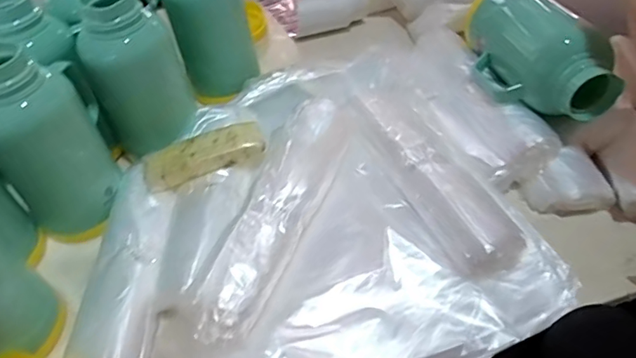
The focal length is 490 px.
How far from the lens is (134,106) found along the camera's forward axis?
0.749 metres

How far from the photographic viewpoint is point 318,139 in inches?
25.88

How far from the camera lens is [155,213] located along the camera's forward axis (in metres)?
0.664

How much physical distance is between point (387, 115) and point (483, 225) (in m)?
0.224

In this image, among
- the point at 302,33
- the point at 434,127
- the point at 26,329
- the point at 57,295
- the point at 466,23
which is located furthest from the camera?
the point at 302,33

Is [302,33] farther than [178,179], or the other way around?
[302,33]

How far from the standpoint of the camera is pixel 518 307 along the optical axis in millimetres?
550

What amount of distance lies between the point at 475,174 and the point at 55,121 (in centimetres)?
54.5

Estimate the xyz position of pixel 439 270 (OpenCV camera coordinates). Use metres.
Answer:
(0.143, 0.107, 0.579)

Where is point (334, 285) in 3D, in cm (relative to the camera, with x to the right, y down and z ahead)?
(2.0, 12.6, 58.0)

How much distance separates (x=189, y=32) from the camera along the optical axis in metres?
0.838

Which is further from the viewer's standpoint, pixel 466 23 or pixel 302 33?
pixel 302 33

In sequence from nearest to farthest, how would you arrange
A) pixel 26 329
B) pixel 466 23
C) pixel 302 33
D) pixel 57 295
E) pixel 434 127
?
pixel 26 329 < pixel 57 295 < pixel 434 127 < pixel 466 23 < pixel 302 33

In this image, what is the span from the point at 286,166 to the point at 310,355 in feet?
0.759

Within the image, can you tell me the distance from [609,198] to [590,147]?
9.3cm

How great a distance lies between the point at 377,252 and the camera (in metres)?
0.593

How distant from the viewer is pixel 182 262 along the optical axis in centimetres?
61.3

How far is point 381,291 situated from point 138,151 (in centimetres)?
45.9

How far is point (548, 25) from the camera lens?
0.690 meters

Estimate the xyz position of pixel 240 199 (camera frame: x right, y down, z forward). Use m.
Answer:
(-0.108, 0.029, 0.679)

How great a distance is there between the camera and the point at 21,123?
1.982 feet

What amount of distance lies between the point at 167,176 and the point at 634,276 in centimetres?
60.3

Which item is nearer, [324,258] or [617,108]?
[324,258]
